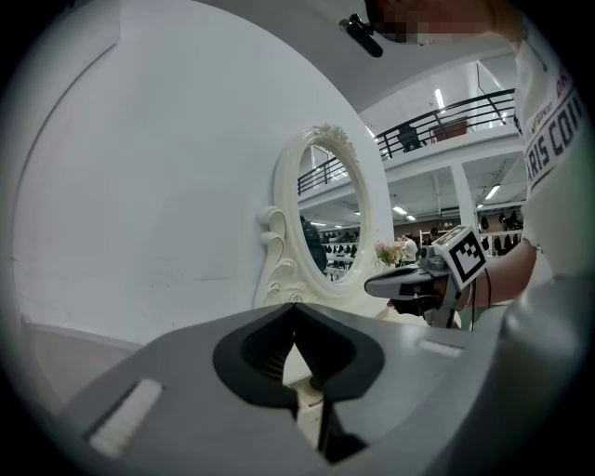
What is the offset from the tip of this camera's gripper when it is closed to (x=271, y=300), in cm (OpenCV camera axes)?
(-6.4, 9.9, 20.4)

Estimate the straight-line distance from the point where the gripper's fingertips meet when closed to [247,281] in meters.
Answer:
0.254

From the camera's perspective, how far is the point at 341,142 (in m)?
0.539

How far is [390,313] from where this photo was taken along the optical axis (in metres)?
0.518

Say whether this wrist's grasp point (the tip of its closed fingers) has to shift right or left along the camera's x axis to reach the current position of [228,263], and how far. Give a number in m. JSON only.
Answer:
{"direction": "left", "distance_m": 0.161}

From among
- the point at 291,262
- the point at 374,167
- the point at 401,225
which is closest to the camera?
the point at 291,262

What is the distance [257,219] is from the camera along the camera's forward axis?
0.356 metres

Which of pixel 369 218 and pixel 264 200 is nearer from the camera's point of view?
pixel 264 200

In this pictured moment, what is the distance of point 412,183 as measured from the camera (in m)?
2.549

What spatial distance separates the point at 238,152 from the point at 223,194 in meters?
0.133

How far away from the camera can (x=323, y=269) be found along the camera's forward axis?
46.5 cm

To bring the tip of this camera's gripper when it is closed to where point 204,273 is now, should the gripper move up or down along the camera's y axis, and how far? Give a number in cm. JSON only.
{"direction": "down", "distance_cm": 2.8}

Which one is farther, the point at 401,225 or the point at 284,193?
the point at 401,225

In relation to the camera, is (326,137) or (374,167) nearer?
(326,137)

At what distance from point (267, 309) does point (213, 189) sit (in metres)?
0.313

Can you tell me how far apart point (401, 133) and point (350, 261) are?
3.858 m

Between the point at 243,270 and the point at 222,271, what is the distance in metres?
0.048

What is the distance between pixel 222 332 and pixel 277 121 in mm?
570

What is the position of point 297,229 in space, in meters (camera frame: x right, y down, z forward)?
(0.006, -0.020, 0.361)

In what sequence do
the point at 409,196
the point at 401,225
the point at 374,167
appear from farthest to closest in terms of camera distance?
the point at 401,225, the point at 409,196, the point at 374,167

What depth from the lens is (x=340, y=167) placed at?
1.999 feet

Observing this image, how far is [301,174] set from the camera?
0.436m

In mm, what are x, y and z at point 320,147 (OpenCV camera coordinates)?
(105, -365, 512)

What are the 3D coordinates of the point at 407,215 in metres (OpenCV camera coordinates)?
(4.388, -0.835, 4.564)

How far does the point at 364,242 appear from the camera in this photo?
0.645 meters

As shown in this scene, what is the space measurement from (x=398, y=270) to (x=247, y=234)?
1.109 ft

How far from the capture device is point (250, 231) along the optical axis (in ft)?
1.127
